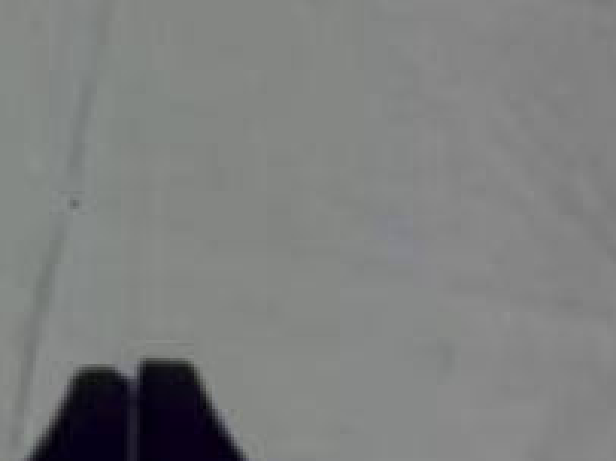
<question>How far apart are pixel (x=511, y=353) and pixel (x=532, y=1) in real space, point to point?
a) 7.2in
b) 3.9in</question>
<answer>a) 7.2in</answer>
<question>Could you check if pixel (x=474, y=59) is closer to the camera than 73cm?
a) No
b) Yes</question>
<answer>b) Yes</answer>
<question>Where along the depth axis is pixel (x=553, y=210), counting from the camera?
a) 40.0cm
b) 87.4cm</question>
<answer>a) 40.0cm</answer>
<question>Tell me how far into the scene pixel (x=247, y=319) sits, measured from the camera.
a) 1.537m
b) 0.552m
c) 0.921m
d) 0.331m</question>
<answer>d) 0.331m</answer>
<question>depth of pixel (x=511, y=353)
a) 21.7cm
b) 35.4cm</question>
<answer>b) 35.4cm</answer>
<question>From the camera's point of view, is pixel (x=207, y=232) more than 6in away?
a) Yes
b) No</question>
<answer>a) Yes</answer>
